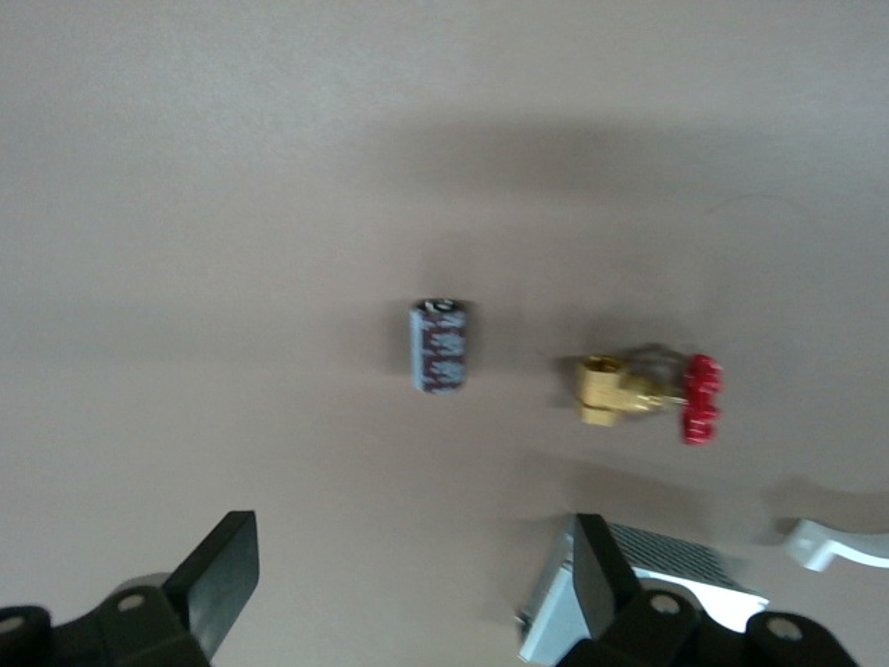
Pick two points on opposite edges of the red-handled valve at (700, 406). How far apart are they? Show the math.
Real span ~ 4.8 cm
Opposite edges: (698, 443), (704, 354)
Span in the image = sqrt((704 - 698)**2 + (443 - 354)**2) = 89 px
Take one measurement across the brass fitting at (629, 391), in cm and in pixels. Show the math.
Real span ~ 4.7 cm
Opposite edges: (578, 391), (664, 391)
Span in the image = 664 - 578 = 86 px
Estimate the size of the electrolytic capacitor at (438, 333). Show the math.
Real span ~ 5.2 cm
Opposite edges: (438, 299), (438, 393)
Span in the image = 393 - 299 = 94 px
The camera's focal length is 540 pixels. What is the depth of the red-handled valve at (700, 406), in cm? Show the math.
Depth = focal length * real span / span in the image = 540 * 4.8 / 89 = 29.1 cm
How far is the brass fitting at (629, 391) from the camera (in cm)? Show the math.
Depth = focal length * real span / span in the image = 540 * 4.7 / 86 = 29.5 cm
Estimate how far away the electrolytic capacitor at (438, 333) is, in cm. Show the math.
Depth = focal length * real span / span in the image = 540 * 5.2 / 94 = 29.9 cm
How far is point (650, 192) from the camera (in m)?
0.284
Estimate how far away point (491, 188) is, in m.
0.285
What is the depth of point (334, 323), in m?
0.314
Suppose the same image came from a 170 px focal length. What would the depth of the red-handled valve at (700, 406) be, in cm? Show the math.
Depth = focal length * real span / span in the image = 170 * 4.8 / 89 = 9.2 cm
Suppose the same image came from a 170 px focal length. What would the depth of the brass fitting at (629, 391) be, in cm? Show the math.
Depth = focal length * real span / span in the image = 170 * 4.7 / 86 = 9.3 cm
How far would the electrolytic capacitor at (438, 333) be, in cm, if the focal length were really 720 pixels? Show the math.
Depth = focal length * real span / span in the image = 720 * 5.2 / 94 = 39.8 cm
